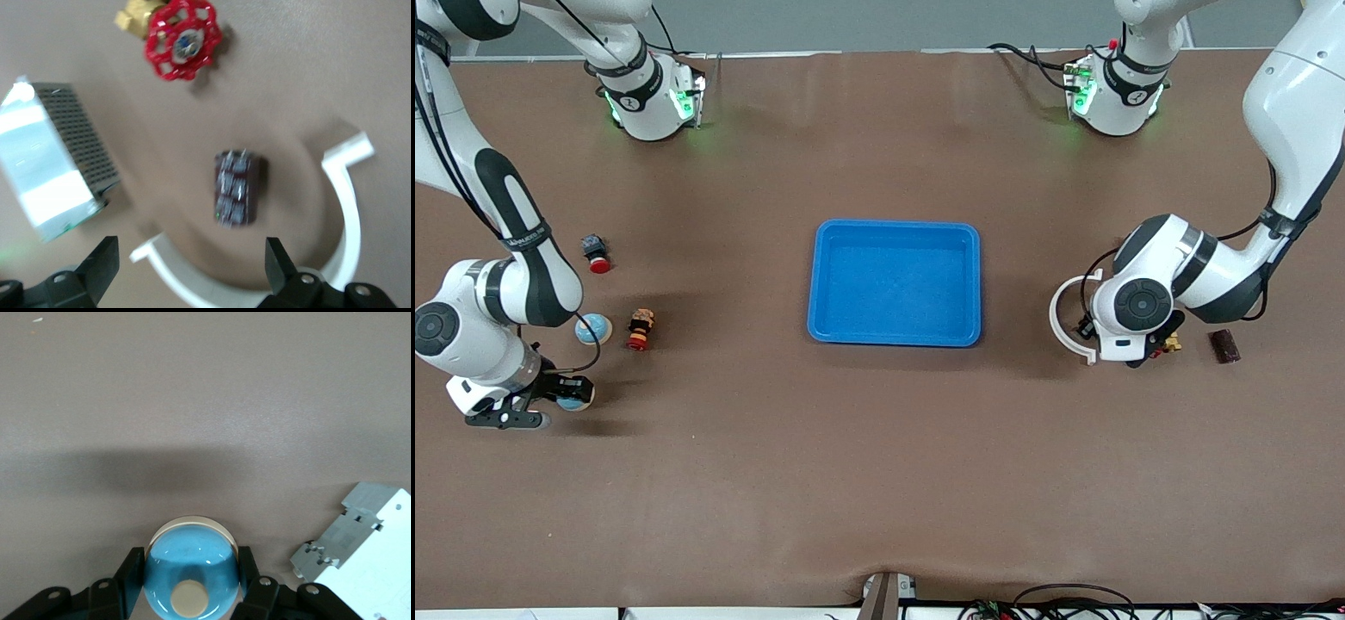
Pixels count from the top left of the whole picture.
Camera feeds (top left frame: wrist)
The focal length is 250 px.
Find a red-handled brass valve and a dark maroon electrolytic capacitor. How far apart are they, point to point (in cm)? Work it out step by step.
Red-handled brass valve: at (183, 38), depth ≈ 14.1 cm
Dark maroon electrolytic capacitor: at (234, 187), depth ≈ 15.9 cm
Offset across the image ≈ 9.2 cm
Depth offset = 15.9 - 14.1 = 1.8 cm
Total distance = √(offset across the image² + depth offset²) = √(9.2² + 1.8²) = 9.4 cm
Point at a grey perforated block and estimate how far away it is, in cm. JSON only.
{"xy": [58, 161], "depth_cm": 20.9}
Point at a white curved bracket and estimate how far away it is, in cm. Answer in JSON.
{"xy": [351, 221], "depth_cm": 13.5}
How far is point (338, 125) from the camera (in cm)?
15.0
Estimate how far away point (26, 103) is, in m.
0.210
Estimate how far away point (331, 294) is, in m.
0.101
